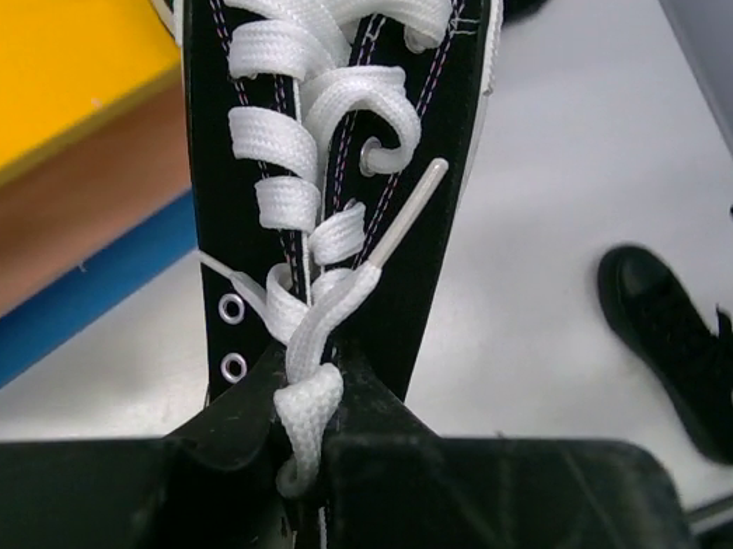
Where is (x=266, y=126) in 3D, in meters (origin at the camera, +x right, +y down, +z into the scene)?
(-0.021, -0.030, 0.112)

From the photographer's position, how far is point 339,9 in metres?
0.114

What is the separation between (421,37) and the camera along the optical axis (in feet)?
0.383

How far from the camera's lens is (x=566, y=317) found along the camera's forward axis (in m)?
0.581

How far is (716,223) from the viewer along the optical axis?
0.650m

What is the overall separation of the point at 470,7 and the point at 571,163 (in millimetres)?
564

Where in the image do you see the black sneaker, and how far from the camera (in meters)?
(338, 216), 0.119 meters

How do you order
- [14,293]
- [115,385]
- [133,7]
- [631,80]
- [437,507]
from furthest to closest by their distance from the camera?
[631,80]
[115,385]
[14,293]
[133,7]
[437,507]

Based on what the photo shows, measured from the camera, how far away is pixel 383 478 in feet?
0.107

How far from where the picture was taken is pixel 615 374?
0.574 metres

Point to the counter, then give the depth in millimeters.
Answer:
[562,146], 638 millimeters

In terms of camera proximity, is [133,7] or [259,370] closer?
[259,370]

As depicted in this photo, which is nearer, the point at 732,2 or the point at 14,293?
the point at 14,293

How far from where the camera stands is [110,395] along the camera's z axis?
475mm

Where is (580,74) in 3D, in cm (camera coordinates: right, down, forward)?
(25.8, -24.1, 67.1)

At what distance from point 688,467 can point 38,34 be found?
0.652m

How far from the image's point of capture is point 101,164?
1.175ft

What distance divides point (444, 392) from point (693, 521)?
27.1 cm

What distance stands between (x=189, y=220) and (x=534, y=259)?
0.358 metres
